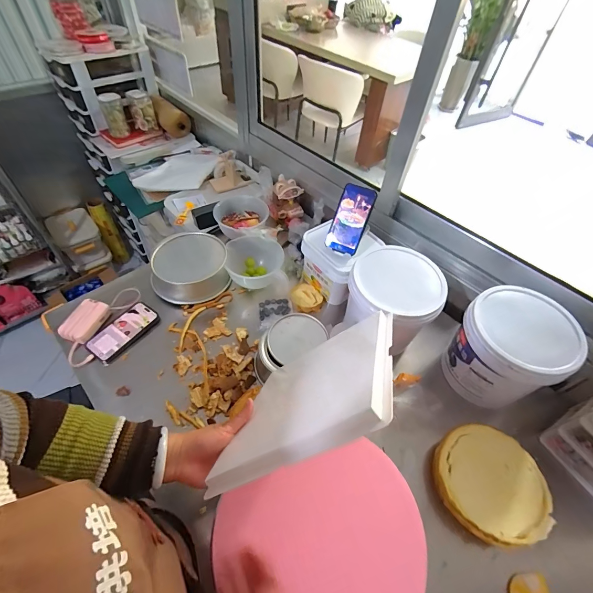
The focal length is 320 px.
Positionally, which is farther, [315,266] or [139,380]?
[315,266]

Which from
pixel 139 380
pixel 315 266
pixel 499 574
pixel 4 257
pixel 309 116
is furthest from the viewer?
pixel 309 116

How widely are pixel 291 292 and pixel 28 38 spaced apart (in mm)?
1616

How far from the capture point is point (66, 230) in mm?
1554

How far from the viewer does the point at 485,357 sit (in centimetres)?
60.8

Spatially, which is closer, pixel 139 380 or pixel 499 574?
pixel 499 574

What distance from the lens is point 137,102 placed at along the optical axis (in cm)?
127.5

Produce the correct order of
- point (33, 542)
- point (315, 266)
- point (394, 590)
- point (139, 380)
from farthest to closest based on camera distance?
point (315, 266) > point (139, 380) > point (394, 590) > point (33, 542)

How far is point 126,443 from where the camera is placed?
0.415m

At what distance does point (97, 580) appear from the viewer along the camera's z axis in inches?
9.61

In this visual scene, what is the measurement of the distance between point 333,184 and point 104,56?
3.538 ft

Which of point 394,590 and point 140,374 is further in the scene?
point 140,374

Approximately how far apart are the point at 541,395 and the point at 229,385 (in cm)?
75.7

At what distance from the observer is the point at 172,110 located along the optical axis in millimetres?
1334

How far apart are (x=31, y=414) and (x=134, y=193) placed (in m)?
0.999

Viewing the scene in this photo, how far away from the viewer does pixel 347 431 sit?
0.318 metres

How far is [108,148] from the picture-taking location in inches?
51.39

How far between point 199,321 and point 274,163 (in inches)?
25.01

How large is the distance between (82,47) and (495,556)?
197.2 centimetres

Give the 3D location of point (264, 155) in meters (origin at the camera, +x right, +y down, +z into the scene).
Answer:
(-0.112, -0.497, 1.134)

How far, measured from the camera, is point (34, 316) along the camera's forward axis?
1.527 meters

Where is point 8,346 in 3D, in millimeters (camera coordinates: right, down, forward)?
(-1332, 232, 1489)

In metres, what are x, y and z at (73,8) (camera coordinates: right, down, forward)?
(-0.840, -1.085, 1.213)
